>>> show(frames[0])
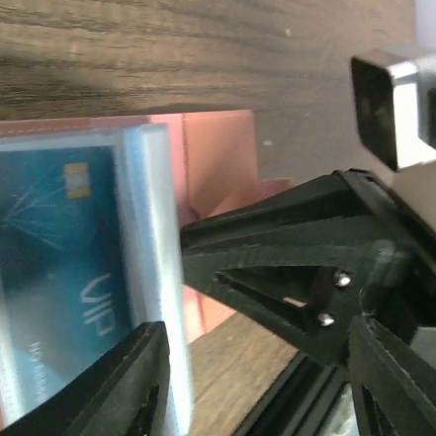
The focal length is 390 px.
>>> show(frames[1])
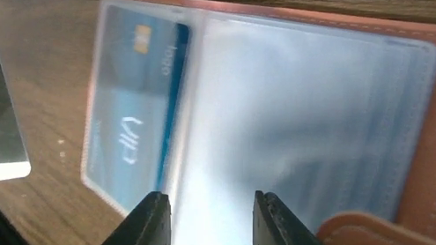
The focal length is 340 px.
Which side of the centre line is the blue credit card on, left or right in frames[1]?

left

